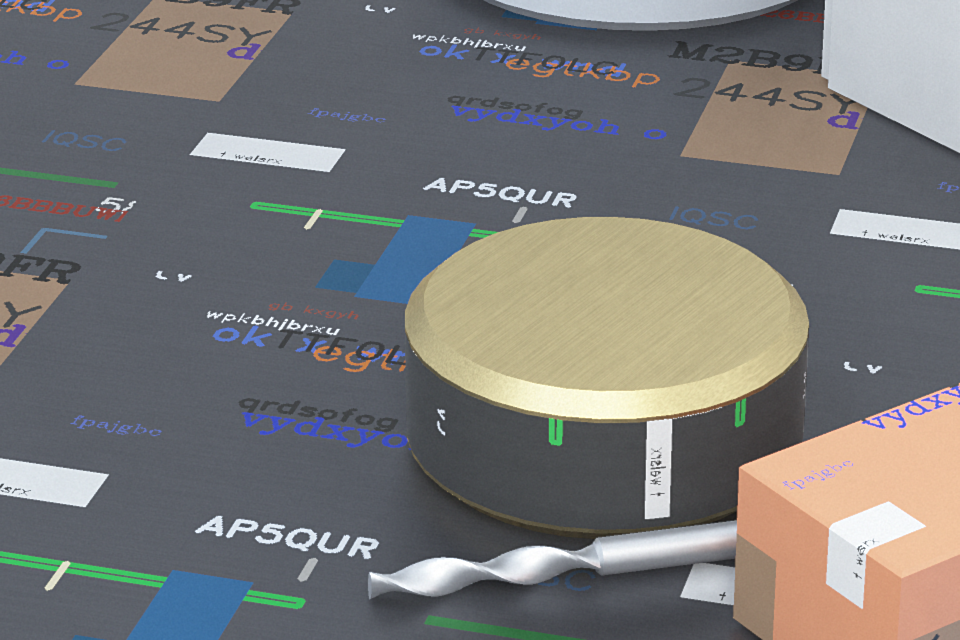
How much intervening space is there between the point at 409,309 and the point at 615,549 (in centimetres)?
7.3

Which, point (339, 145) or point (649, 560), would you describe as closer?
point (649, 560)

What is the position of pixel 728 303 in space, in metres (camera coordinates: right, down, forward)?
(0.052, -0.003, 0.689)

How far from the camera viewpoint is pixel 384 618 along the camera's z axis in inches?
25.56

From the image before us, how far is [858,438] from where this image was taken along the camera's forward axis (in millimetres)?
637

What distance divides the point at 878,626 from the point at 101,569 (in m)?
0.161

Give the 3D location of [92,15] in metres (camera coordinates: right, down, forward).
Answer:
(-0.107, -0.084, 0.911)

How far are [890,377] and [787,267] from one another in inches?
2.19

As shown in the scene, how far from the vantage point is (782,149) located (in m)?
0.835

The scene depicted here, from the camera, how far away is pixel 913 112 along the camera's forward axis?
84.1 cm

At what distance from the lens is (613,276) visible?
700 mm

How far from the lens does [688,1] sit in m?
0.893

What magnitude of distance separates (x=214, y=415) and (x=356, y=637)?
0.303 feet

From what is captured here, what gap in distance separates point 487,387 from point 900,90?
0.220 meters

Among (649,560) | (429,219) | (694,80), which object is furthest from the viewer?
(694,80)

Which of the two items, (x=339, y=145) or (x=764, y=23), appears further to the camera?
(x=764, y=23)

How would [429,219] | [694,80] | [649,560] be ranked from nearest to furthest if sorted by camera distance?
[649,560], [429,219], [694,80]

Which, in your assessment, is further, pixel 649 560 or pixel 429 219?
pixel 429 219

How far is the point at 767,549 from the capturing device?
0.629 m

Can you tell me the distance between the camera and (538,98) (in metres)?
0.862

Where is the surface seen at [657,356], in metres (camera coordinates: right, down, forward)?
(0.036, 0.007, 0.670)

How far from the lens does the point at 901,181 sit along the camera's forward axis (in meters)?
0.818

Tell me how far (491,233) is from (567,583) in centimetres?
15.4
